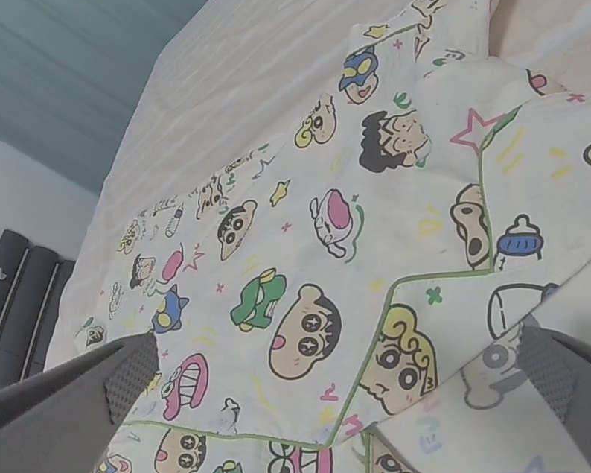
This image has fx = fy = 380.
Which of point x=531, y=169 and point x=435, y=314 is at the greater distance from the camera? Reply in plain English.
Point x=435, y=314 sits farther back.
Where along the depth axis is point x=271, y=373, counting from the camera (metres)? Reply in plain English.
Estimated at 0.220 meters.
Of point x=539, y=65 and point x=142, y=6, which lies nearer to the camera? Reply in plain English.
Closer: point x=539, y=65
